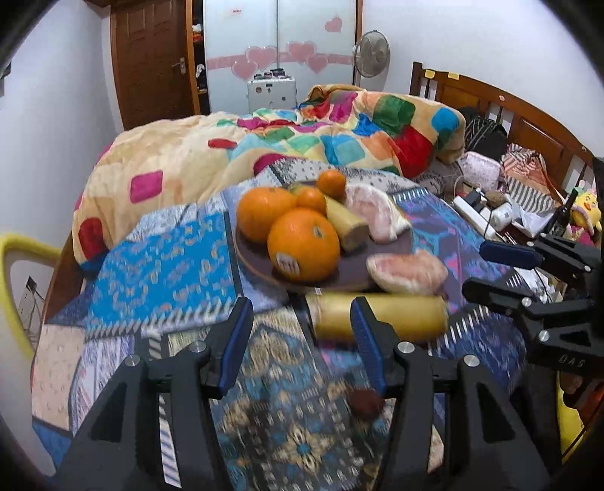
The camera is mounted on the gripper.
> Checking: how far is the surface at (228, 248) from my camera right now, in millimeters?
253mm
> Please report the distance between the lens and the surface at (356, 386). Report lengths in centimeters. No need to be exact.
14cm
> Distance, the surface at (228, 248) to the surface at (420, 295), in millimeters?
201mm
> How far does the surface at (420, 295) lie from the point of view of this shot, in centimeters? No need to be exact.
17cm
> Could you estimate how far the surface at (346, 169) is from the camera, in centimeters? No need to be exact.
42cm
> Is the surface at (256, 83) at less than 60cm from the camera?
nope
